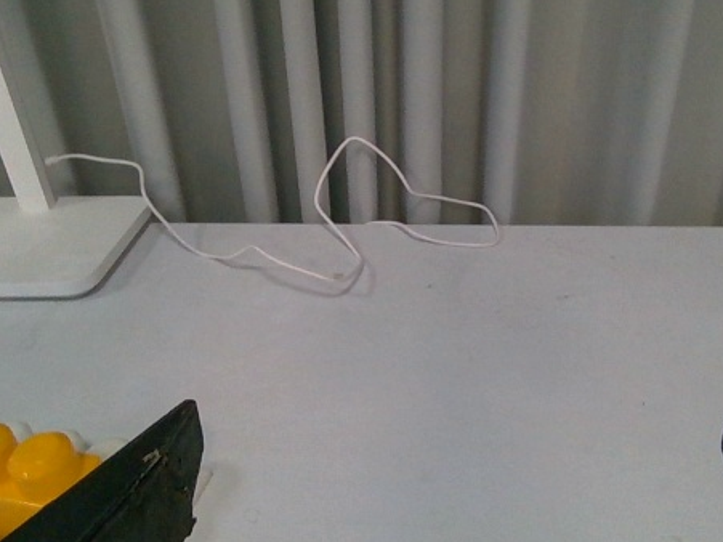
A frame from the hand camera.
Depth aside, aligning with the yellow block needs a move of 18.6 centimeters left and 15.5 centimeters down.
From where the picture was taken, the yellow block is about 28.6 centimeters away.
